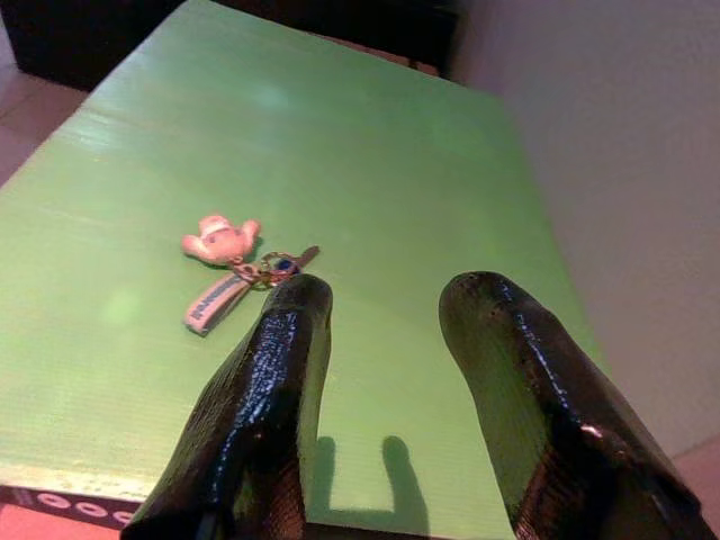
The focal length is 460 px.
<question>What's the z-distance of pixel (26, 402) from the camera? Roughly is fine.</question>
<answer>21 cm.</answer>
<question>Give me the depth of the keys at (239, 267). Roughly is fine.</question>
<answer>29 cm.</answer>
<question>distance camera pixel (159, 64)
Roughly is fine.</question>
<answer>46 cm.</answer>
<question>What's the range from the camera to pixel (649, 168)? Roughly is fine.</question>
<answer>35 cm.</answer>
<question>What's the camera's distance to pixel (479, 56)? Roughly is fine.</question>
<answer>80 cm.</answer>
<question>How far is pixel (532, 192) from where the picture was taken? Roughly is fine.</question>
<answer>49 cm.</answer>
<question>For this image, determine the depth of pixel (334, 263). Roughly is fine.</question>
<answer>33 cm.</answer>
